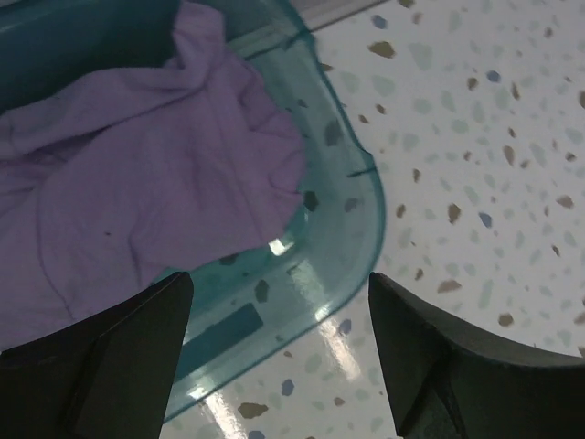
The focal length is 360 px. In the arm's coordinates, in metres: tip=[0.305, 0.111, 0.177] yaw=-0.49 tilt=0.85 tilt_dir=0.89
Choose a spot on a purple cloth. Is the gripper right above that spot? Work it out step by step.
Purple cloth: at (139, 173)
Spot straight below the gripper: (248, 249)
Error right in the picture ≈ -0.081 m
Error up in the picture ≈ 0.058 m
Picture right, in the arm's axes = (cos(yaw), sin(yaw)) = (cos(-0.49), sin(-0.49)) = (0.882, -0.471)
Picture up, in the arm's axes = (-sin(yaw), cos(yaw)) = (0.471, 0.882)
Move = error right × picture right + error up × picture up = -0.081 × (0.882, -0.471) + 0.058 × (0.471, 0.882) = (-0.044, 0.089) m
New position = tip + move = (0.305, 0.111) + (-0.044, 0.089) = (0.261, 0.200) m
Distance to move = √((-0.044)² + 0.089²) = 0.099 m
Lined up (within 0.02 m)? 0.099 ≥ 0.02, so no
